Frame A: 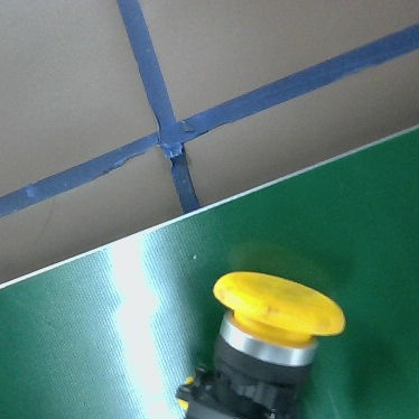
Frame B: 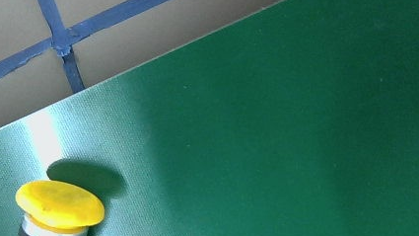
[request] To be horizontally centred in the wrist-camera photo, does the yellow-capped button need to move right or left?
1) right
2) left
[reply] 1
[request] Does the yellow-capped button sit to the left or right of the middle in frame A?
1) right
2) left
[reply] 1
